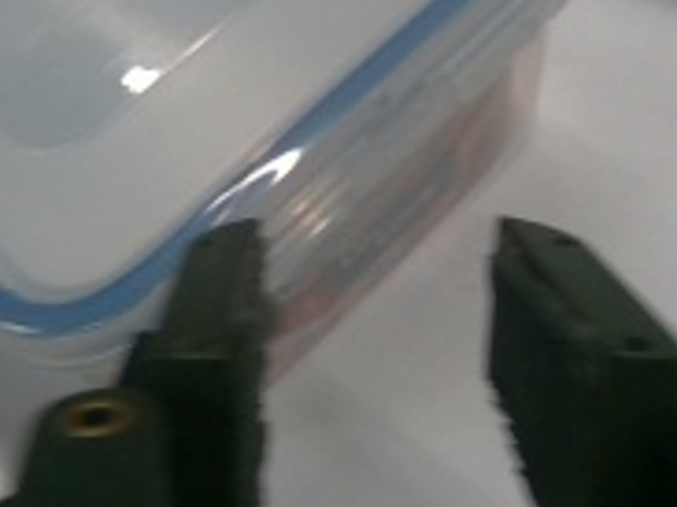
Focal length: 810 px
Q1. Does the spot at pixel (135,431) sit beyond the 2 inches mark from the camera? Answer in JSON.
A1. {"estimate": true}

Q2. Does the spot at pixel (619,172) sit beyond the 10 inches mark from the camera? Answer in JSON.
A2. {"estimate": false}

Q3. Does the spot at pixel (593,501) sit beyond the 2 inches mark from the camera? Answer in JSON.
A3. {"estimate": true}

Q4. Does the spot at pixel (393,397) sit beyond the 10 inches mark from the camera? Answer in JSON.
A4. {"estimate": false}

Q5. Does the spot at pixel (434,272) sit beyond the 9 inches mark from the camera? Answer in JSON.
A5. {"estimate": false}

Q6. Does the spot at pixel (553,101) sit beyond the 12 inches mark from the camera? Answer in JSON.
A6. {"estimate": false}

